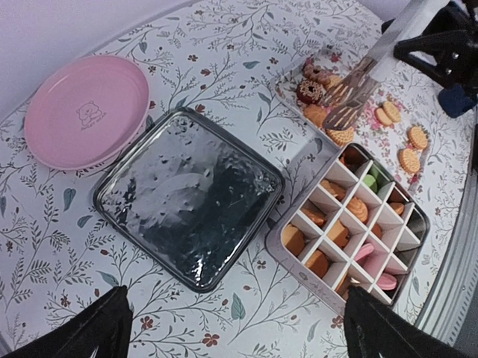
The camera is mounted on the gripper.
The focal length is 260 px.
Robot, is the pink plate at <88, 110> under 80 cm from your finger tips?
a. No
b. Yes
b
